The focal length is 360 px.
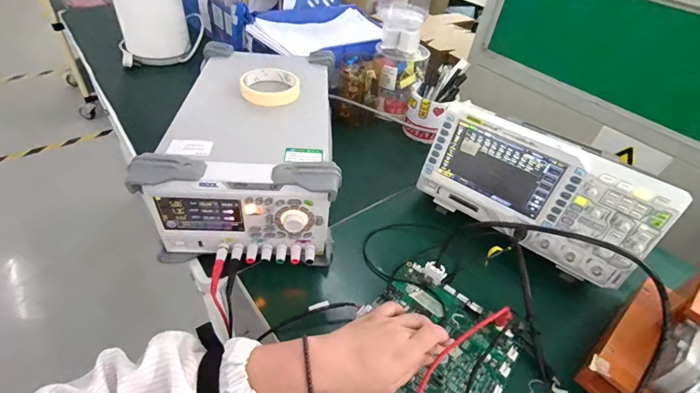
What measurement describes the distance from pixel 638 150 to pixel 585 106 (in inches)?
8.73

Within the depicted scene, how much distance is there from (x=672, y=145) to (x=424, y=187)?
1.009 meters

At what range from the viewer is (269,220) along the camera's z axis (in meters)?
0.456

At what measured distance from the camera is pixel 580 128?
1.270 m

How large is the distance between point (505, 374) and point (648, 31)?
4.929 feet

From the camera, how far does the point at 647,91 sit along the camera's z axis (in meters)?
1.407

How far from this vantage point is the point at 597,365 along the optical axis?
397mm

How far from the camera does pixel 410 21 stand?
754 mm

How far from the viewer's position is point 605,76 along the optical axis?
4.778 ft

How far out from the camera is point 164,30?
1.123 metres

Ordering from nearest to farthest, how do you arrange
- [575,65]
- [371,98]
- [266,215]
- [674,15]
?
[266,215] < [371,98] < [674,15] < [575,65]

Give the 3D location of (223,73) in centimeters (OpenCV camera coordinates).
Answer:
(-22.2, -21.5, 62.7)

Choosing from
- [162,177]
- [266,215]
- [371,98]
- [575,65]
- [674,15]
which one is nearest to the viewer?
[162,177]

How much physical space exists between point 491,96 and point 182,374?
4.991ft

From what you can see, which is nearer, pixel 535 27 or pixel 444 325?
pixel 444 325

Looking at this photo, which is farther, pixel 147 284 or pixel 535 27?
pixel 535 27

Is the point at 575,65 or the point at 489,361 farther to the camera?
the point at 575,65

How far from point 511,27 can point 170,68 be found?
1257 millimetres

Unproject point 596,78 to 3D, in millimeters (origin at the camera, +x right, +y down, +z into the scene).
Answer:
(1015, -485, 1473)

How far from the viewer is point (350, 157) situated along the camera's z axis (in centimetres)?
80.6

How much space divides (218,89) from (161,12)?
2.218ft

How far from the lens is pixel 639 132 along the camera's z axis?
1.156m

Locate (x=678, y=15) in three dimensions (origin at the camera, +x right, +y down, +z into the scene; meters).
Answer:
(1.129, -0.622, 1.229)
